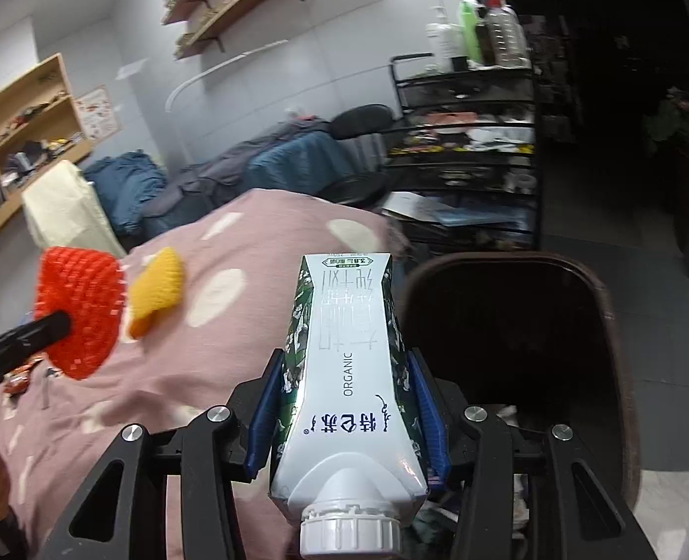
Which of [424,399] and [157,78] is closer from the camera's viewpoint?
[424,399]

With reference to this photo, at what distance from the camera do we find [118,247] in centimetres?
139.6

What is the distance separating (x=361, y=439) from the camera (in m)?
0.076

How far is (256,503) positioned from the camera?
0.400 feet

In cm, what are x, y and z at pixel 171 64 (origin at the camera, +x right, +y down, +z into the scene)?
(-132.7, -164.8, 159.6)

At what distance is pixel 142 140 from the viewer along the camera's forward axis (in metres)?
2.346

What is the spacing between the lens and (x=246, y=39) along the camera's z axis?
1207 millimetres

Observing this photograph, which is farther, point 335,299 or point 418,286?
point 418,286

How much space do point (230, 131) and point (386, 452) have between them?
2.133 meters

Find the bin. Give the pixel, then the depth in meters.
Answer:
(603, 338), 0.182 meters

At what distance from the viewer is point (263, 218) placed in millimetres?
372

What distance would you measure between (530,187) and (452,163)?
16.4 centimetres

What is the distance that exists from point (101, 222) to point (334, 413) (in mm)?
1883

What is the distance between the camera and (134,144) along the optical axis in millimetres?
2284

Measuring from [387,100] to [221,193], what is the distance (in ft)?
2.562

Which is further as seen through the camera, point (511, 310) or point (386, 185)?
point (386, 185)

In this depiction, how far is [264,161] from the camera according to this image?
984 millimetres

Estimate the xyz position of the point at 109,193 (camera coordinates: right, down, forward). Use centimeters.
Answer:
(-188.8, -69.9, 182.7)
